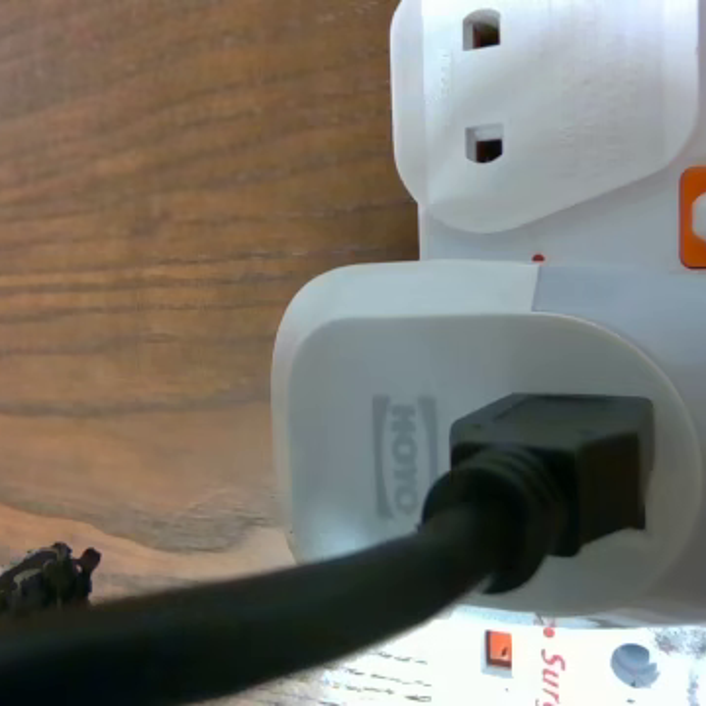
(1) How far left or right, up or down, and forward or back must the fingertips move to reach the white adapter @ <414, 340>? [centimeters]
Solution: right: 0.5, up: 3.8, forward: 0.3
